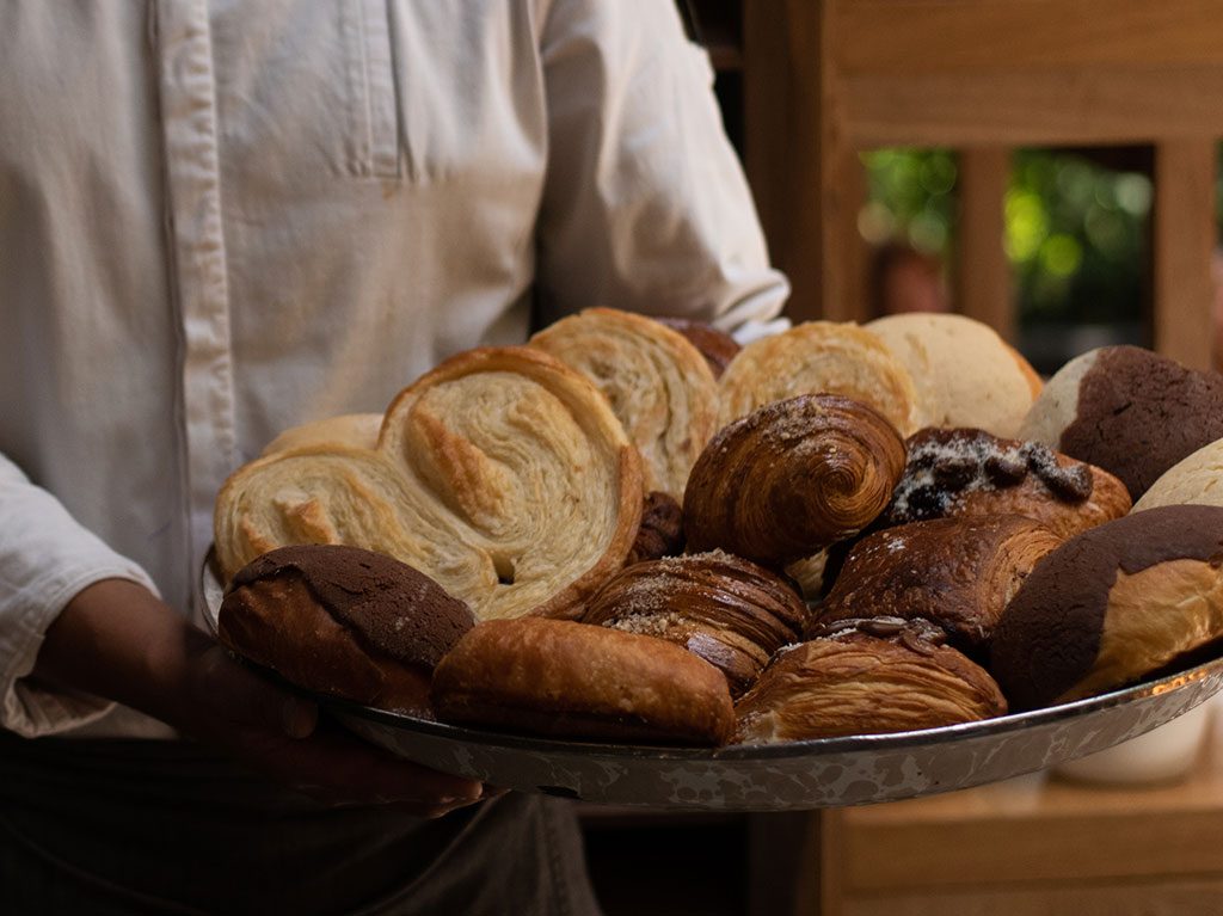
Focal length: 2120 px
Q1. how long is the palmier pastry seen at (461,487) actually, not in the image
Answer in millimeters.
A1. 138

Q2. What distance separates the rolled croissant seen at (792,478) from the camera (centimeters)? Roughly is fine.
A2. 64

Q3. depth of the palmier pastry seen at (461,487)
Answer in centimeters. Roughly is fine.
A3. 70

